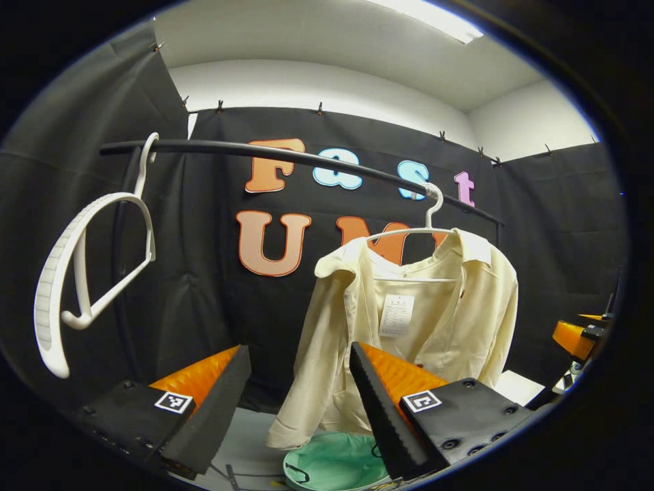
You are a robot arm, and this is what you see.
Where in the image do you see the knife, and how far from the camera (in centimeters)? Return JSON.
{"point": null, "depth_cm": null}

Between pixel [122, 182] and pixel [297, 106], what's the distance? (in centimeters) A rough figure will do. Return JSON.
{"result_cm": 126}

If you stretched a string from pixel [445, 322] straight to pixel [471, 281], how long would it be? (in centimeters) A rough figure will do. Return JSON.
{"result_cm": 10}

Where in the image do you see the cream shirt, and how far from the camera (in centimeters)? Return JSON.
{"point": [409, 334], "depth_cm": 38}

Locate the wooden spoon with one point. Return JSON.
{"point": null}

